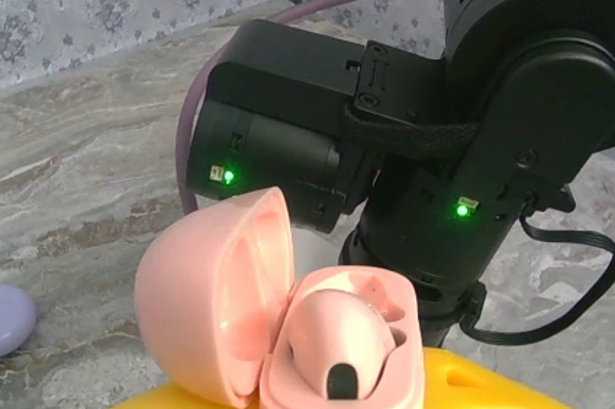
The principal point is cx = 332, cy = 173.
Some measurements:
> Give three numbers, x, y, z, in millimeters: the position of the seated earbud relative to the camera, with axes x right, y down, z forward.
(1, 20, 68)
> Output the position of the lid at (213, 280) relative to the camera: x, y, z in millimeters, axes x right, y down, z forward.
(-14, 13, 67)
